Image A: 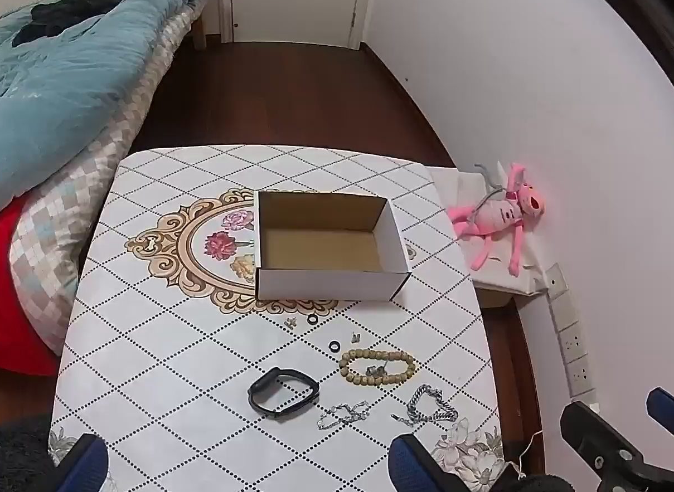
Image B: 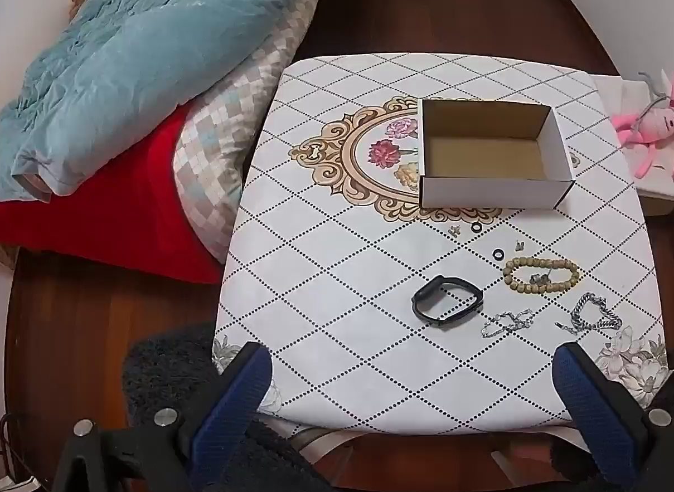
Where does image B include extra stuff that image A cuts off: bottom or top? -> Bottom
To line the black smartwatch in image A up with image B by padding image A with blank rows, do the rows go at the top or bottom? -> Bottom
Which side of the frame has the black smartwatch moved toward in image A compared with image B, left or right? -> Left
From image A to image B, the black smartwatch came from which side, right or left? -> Left
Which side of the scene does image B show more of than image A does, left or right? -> Left
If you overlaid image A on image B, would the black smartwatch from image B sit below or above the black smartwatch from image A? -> Above
